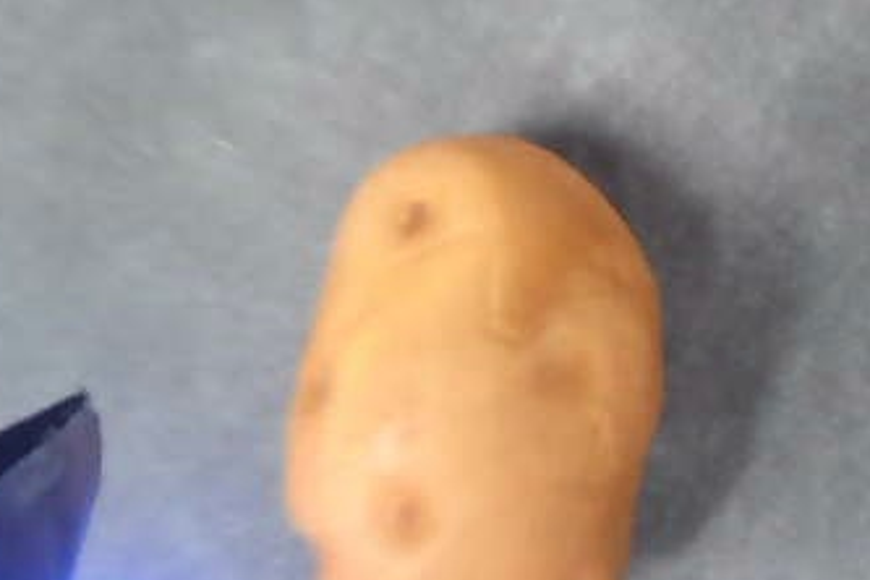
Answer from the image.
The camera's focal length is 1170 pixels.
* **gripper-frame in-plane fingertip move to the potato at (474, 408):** Left: 0.008 m / down: 0.023 m.
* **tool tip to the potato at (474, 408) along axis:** 0.042 m.
